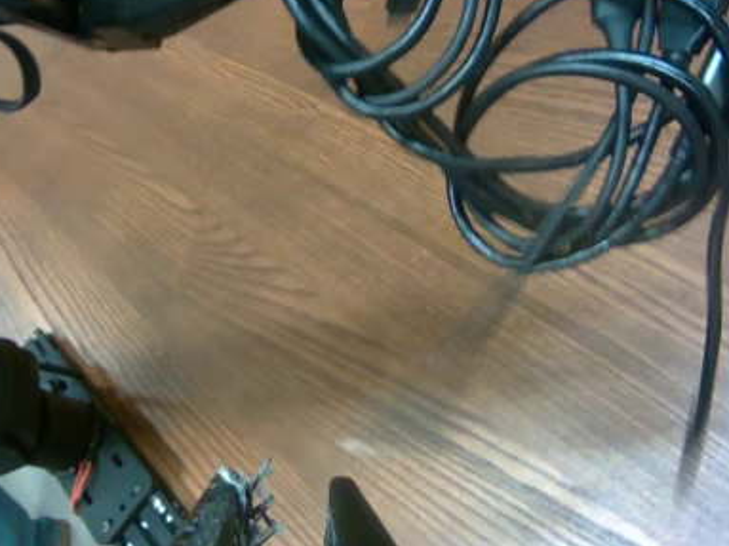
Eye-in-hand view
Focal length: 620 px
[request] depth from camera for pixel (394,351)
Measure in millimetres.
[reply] I'd estimate 483 millimetres.
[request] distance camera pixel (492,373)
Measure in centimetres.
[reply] It's roughly 44.9 centimetres from the lens.
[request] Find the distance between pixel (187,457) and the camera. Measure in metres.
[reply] I'd say 0.507 metres.
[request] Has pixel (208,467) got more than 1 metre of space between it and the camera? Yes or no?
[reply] no
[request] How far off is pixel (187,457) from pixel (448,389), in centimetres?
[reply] Just about 22.7 centimetres.
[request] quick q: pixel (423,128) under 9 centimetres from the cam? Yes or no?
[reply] no
